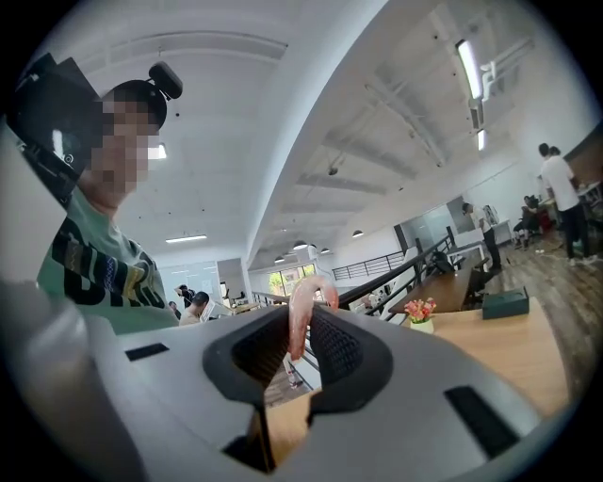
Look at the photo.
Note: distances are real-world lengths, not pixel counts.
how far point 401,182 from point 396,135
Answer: 3.32 metres.
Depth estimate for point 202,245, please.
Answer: 4.55 metres.
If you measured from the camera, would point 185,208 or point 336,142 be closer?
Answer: Point 336,142.
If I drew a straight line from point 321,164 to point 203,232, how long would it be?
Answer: 4.75 metres.
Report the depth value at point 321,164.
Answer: 3.46 metres.
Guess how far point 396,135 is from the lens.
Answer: 2.54 metres.
